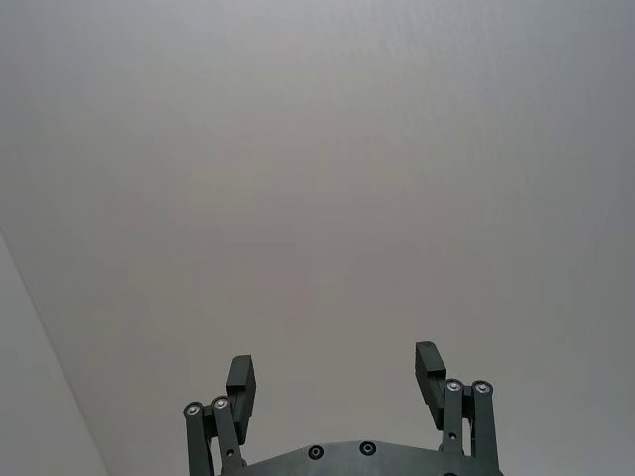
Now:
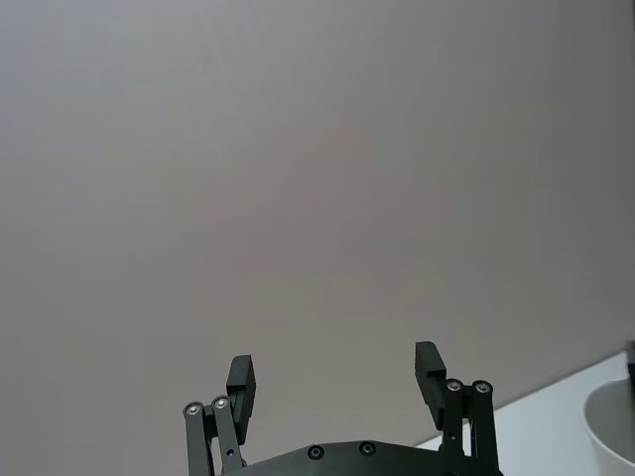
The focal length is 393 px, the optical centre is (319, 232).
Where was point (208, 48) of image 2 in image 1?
[490, 98]
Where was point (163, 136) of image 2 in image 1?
[439, 172]
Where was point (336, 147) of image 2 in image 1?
[601, 188]
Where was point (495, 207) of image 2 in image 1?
out of view
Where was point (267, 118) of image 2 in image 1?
[534, 159]
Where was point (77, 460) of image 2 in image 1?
[335, 409]
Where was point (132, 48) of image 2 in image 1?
[426, 101]
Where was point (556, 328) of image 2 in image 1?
out of view
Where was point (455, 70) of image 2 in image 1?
out of view
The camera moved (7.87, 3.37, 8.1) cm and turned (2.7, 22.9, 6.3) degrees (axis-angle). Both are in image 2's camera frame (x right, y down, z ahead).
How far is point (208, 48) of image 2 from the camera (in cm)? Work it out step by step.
Match in image 1: (490, 98)
Lens distortion: small
Corrected for the turn = (490, 98) rotated by (-2.7, -22.9, -6.3) degrees = (309, 120)
Shift in x = 309 - 208 = 101 px
Pixels from centre = 309 - 319 = -10 px
Depth = (focal length * move right - pixels from centre * move ahead) / shift = (393 * 7.87 - (-10) * 8.1) / 101 = (3092.91 - (-81)) / 101 = 3173.91 / 101 = 31.4 cm
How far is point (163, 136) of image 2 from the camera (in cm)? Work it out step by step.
Match in image 1: (439, 172)
Lens distortion: small
Corrected for the turn = (439, 172) rotated by (-2.7, -22.9, -6.3) degrees = (272, 189)
Shift in x = 272 - 163 = 109 px
Pixels from centre = 272 - 319 = -47 px
Depth = (focal length * move right - pixels from centre * move ahead) / shift = (393 * 7.87 - (-47) * 8.1) / 109 = (3092.91 - (-380.7)) / 109 = 3473.61 / 109 = 31.9 cm
